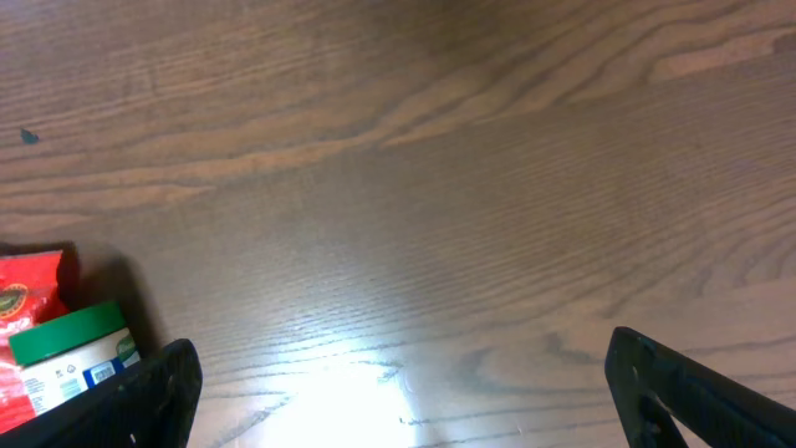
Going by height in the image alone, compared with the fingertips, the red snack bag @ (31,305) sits higher.
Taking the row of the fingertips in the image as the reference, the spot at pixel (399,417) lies below it.
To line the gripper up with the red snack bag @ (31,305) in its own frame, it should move 0.277 meters left and 0.112 meters down.
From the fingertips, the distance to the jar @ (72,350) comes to 0.288 meters.
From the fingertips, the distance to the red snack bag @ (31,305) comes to 0.347 meters.
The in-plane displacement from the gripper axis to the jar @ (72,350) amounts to 0.221 meters left and 0.122 meters down.
